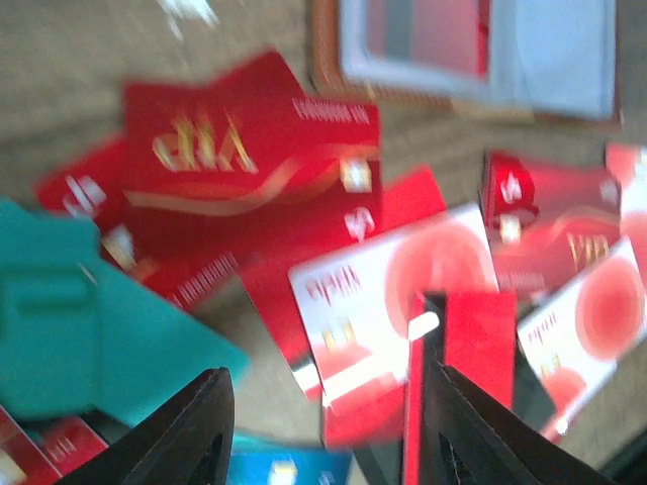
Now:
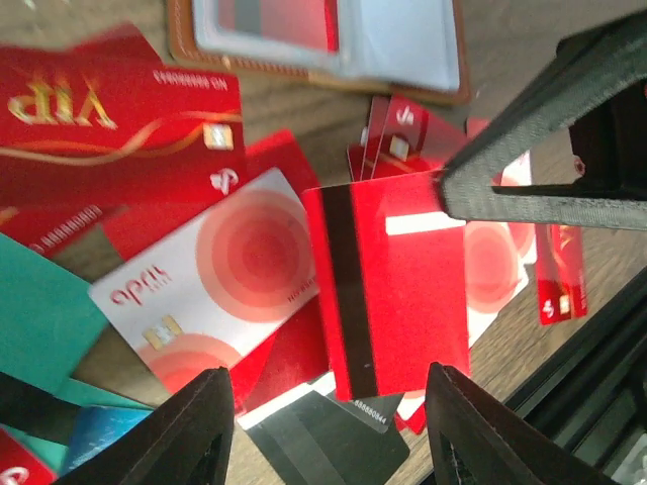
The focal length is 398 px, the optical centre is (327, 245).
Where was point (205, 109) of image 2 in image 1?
[345, 146]
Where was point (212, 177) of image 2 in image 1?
[349, 223]
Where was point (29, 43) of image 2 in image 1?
[174, 77]
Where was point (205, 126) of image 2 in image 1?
[345, 166]
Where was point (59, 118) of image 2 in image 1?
[200, 160]
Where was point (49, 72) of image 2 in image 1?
[191, 108]
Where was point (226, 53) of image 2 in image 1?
[370, 80]
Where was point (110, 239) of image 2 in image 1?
[247, 294]
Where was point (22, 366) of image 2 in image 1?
hidden
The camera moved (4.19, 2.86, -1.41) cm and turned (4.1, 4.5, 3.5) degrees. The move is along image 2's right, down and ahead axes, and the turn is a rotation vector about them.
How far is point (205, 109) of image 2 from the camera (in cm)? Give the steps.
Match in image 1: (345, 146)
Lens distortion: small
Without the rotation = (345, 146) rotated by (-4.1, -4.5, -3.5) degrees = (309, 176)
Disparity in x = 309 - 205 = 104 px
Pixels from centre = 309 - 327 = -18 px
Depth = (focal length · move right - pixels from centre · move ahead) / disparity = (398 · 4.19 - (-18) · (-1.41)) / 104 = (1667.62 - 25.38) / 104 = 1642.24 / 104 = 15.8 cm
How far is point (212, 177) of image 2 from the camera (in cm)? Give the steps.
Match in image 1: (349, 223)
Lens distortion: small
Without the rotation = (349, 223) rotated by (-4.1, -4.5, -3.5) degrees = (317, 251)
Disparity in x = 317 - 212 = 105 px
Pixels from centre = 317 - 327 = -10 px
Depth = (focal length · move right - pixels from centre · move ahead) / disparity = (398 · 4.19 - (-10) · (-1.41)) / 105 = (1667.62 - 14.1) / 105 = 1653.52 / 105 = 15.7 cm
